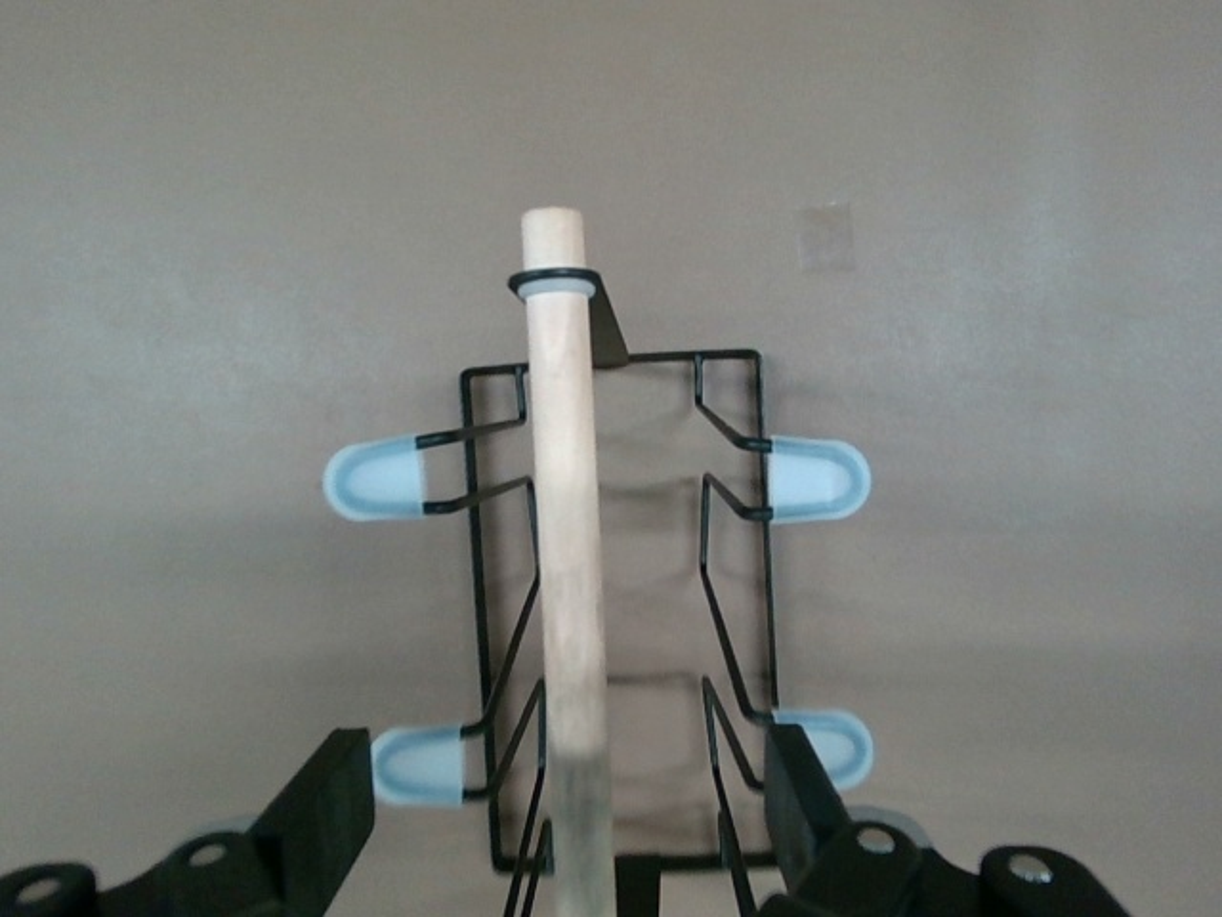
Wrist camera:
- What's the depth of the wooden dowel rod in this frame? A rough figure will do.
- 147 millimeters
